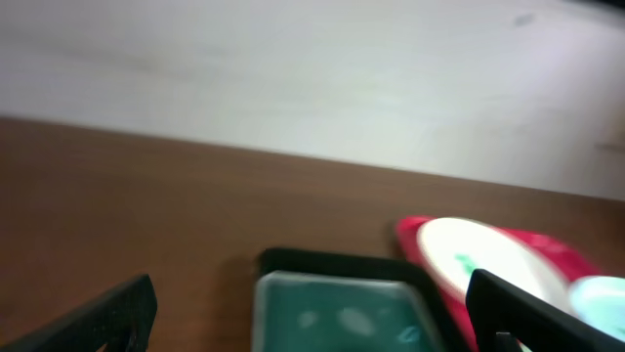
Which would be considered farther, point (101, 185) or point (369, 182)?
point (369, 182)

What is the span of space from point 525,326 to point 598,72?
84.2cm

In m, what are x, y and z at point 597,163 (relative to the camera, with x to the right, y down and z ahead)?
(0.699, -0.032, 0.774)

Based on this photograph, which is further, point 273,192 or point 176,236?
point 273,192

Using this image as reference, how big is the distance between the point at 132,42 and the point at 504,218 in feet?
2.351

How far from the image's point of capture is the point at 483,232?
0.485 metres

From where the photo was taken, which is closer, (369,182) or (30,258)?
(30,258)

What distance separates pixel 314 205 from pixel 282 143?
19.0 cm

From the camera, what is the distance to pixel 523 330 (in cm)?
7.0

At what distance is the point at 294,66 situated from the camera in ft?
1.841

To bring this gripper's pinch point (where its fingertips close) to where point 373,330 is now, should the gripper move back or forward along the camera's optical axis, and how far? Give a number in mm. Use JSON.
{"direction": "forward", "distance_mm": 204}

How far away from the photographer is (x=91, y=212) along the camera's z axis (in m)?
0.366

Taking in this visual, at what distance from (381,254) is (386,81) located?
34.0 centimetres

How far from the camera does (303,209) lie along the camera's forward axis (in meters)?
0.471

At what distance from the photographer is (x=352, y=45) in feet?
1.833

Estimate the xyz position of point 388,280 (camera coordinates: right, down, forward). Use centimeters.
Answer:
(8.2, 11.4, 35.0)

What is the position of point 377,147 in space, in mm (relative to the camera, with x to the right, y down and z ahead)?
(132, -62, 664)

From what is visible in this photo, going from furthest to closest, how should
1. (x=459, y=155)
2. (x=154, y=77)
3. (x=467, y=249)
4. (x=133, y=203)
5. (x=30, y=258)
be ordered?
(x=459, y=155) > (x=154, y=77) > (x=467, y=249) > (x=133, y=203) > (x=30, y=258)

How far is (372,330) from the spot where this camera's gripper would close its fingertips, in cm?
23.9

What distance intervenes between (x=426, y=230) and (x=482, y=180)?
1.268 ft

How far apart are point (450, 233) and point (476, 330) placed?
0.420 metres

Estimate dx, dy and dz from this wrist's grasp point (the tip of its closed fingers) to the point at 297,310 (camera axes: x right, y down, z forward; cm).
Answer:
(-1.5, 9.3, 20.5)

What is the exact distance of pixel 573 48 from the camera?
24.60 inches

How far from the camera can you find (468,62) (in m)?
0.606

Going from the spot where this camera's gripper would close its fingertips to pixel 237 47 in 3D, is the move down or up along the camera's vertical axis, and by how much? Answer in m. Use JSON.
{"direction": "up", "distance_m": 0.251}

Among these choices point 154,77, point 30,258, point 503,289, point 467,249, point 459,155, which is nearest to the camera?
point 503,289

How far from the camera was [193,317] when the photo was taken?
278 mm
